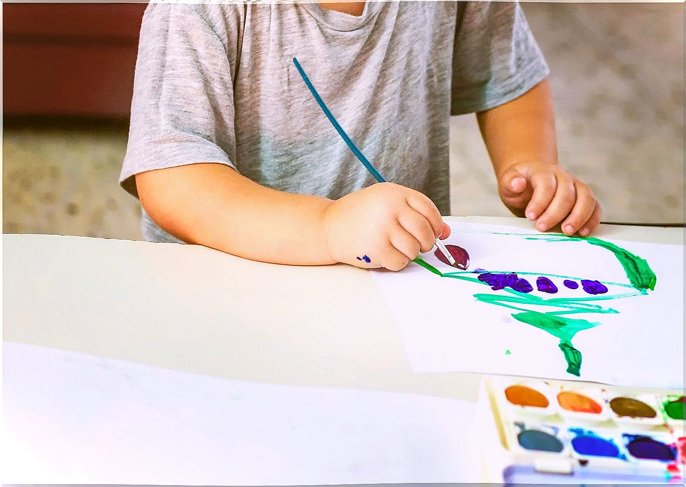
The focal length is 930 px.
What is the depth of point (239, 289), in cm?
53.1
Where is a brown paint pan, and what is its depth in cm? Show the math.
Location: (634, 408)
Endpoints: (607, 402), (661, 415)
Apparent span = √((661 − 607)² + (415 − 402)²) = 56 px
True span ≈ 2.5 cm
Distance = focal length × true span ÷ apparent span = 930 × 2.5 ÷ 56 = 41.5 cm
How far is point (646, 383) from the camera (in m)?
0.465
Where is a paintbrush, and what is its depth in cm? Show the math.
Location: (355, 148)
Endpoints: (293, 58), (453, 266)
Apparent span = √((453 − 293)² + (266 − 58)²) = 262 px
True span ≈ 18.3 cm
Distance = focal length × true span ÷ apparent span = 930 × 18.3 ÷ 262 = 65.0 cm
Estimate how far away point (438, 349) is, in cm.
48.2
